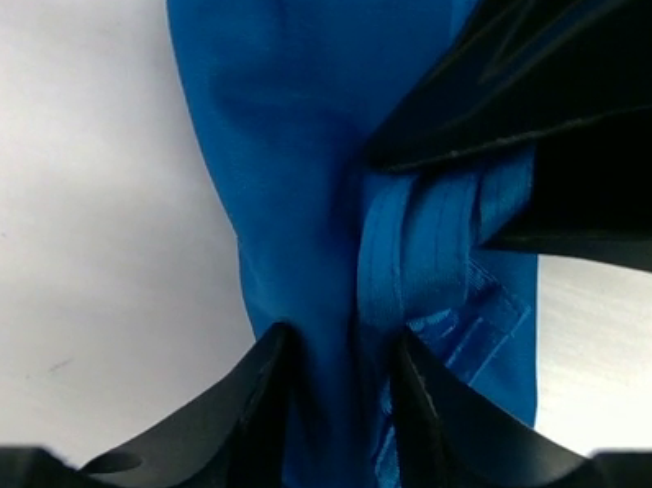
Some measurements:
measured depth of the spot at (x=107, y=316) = 16 cm
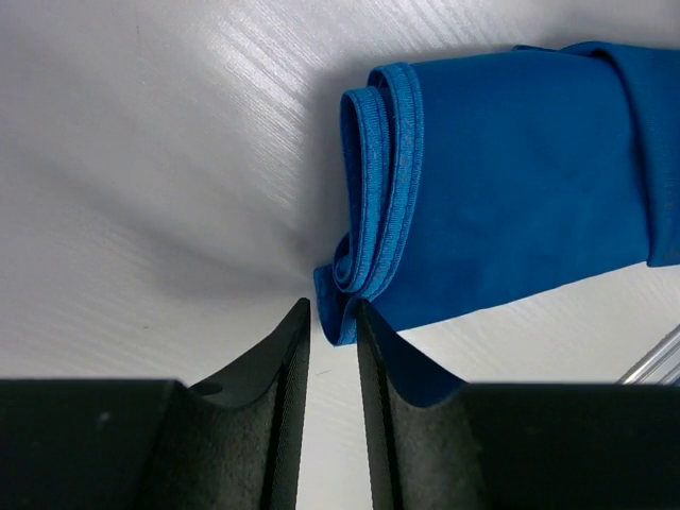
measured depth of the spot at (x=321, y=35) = 12 cm
